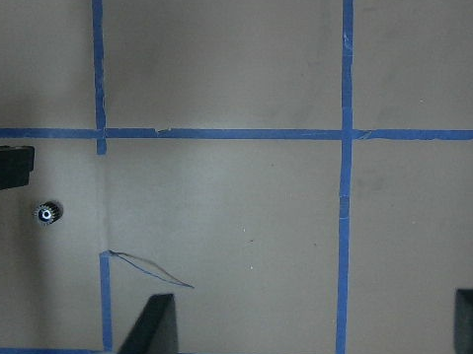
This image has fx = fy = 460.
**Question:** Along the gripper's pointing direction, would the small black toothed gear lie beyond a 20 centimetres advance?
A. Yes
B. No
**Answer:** A

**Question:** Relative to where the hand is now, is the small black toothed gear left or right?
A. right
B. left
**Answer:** B

